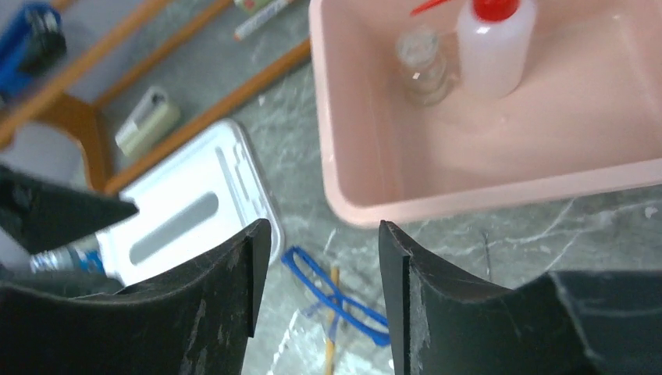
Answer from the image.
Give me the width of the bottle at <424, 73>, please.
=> 1.8 inches
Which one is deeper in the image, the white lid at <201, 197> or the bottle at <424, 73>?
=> The white lid
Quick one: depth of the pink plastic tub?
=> 13.7 inches
